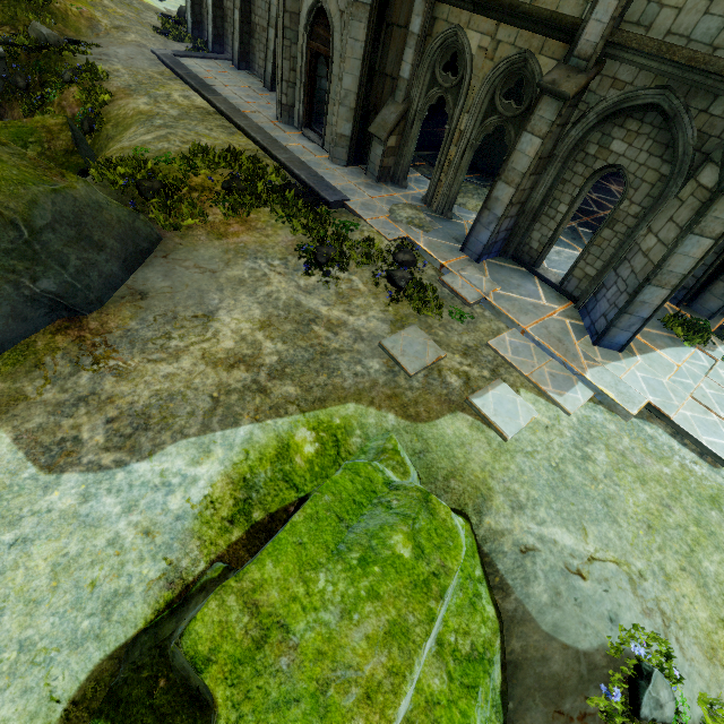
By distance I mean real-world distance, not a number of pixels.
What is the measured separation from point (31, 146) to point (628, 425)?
51.9 feet

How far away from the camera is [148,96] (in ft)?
46.4

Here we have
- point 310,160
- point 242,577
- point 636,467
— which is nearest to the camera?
point 242,577

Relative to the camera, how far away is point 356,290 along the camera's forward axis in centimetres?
867

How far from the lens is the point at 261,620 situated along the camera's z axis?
345 centimetres

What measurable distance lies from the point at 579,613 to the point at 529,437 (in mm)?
2636

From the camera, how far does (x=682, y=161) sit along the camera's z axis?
689cm

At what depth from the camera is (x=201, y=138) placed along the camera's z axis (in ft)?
38.4

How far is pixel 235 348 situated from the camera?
6.91m

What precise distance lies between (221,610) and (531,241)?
1045 cm

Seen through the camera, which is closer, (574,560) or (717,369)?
(574,560)

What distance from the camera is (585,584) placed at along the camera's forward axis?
205 inches

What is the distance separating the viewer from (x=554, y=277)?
9945 mm

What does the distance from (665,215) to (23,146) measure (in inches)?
603

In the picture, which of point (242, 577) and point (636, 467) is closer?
point (242, 577)

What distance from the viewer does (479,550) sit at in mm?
5488

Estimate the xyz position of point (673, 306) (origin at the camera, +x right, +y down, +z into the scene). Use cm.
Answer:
(904, -162, 1050)

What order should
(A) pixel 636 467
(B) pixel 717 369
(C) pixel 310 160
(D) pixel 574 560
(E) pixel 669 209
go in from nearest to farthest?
1. (D) pixel 574 560
2. (A) pixel 636 467
3. (E) pixel 669 209
4. (B) pixel 717 369
5. (C) pixel 310 160

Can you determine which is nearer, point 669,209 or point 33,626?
point 33,626

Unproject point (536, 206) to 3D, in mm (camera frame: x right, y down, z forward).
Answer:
(4466, -3975, 9250)

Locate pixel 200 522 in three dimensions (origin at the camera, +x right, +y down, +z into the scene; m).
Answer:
(-2.18, 2.16, 4.89)

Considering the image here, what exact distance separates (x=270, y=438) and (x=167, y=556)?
2028 millimetres

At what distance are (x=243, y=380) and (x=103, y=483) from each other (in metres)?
2.47
